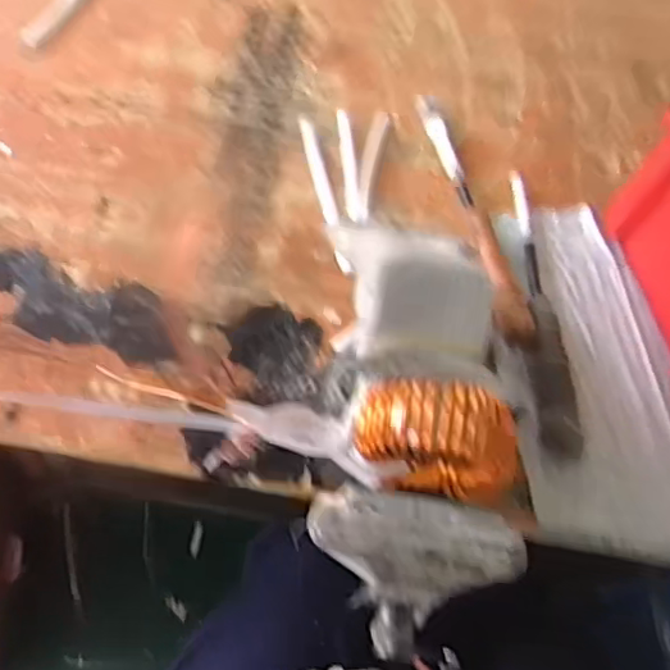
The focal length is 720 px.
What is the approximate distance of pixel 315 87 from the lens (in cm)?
70.4

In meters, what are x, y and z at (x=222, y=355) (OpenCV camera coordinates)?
(-0.087, 0.016, 0.544)

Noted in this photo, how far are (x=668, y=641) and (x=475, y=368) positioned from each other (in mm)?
493

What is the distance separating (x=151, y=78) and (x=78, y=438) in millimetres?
368

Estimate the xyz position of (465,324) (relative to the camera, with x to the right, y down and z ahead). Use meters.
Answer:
(0.076, -0.005, 0.448)

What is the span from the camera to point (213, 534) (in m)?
1.200

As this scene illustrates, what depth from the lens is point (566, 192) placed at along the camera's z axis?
2.280 feet

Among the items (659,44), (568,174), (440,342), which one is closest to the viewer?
(440,342)

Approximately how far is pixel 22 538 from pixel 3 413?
744 millimetres

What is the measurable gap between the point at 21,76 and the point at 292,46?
0.266 m

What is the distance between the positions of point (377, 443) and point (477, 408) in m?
0.049

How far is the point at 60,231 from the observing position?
579 mm

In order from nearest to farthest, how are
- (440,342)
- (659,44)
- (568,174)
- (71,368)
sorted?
1. (440,342)
2. (71,368)
3. (568,174)
4. (659,44)

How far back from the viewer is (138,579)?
1153 millimetres

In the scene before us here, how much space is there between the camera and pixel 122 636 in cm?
110.9

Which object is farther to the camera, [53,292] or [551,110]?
[551,110]

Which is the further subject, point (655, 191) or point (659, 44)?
point (659, 44)

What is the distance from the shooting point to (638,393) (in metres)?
0.590

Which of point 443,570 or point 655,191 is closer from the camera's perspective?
point 443,570

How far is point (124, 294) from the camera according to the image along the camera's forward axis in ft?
1.826

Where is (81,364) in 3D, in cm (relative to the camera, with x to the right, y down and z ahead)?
(-19.1, 2.2, 52.3)

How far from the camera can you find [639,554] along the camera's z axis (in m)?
0.526

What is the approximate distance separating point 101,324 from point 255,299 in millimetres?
122
